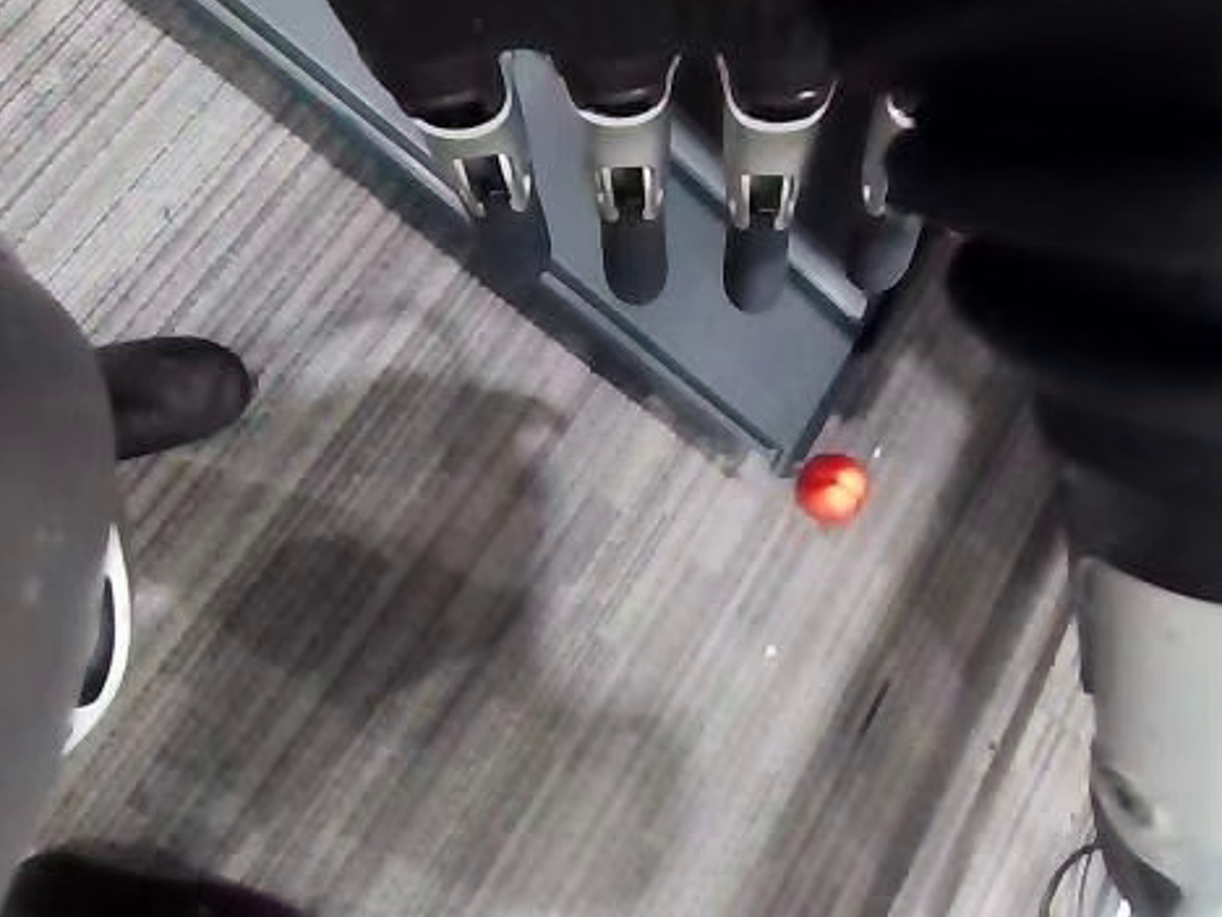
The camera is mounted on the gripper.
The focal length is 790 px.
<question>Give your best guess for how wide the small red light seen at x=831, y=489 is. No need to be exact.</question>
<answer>Somewhere near 0.06 metres.</answer>
